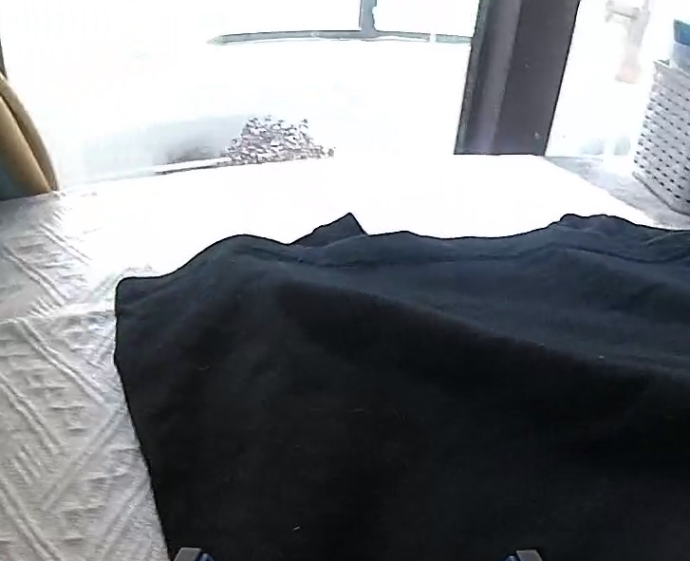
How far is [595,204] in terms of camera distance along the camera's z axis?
1.401 ft

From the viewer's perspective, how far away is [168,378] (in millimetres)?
236

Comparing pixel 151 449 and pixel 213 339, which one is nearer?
pixel 151 449

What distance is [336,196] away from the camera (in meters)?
0.40

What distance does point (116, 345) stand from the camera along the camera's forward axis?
0.26m

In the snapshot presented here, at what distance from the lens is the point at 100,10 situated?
155.7 centimetres

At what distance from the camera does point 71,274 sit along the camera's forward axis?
31.2 cm

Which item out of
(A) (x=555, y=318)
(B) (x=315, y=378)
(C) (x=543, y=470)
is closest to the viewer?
(C) (x=543, y=470)

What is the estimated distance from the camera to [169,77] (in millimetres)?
1705

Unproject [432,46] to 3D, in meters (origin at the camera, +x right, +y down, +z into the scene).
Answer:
(0.278, -0.793, 1.832)

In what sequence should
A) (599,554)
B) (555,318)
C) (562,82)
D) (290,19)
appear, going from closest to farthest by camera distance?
(599,554), (555,318), (562,82), (290,19)

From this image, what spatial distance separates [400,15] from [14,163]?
66.46 inches

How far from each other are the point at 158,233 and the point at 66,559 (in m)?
0.22

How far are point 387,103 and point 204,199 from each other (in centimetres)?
157.0

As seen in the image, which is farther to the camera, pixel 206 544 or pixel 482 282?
pixel 482 282

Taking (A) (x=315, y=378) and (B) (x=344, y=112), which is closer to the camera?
(A) (x=315, y=378)

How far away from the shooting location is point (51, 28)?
1537mm

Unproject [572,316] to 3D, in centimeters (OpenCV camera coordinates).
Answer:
(10.8, 1.4, 26.4)

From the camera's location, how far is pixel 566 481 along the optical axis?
0.19 m

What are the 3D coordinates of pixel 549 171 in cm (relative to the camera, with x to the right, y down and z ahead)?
(16.8, -9.8, 46.8)

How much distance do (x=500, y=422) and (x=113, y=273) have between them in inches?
8.77

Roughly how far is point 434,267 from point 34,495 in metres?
0.21

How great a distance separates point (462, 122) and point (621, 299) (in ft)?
1.11
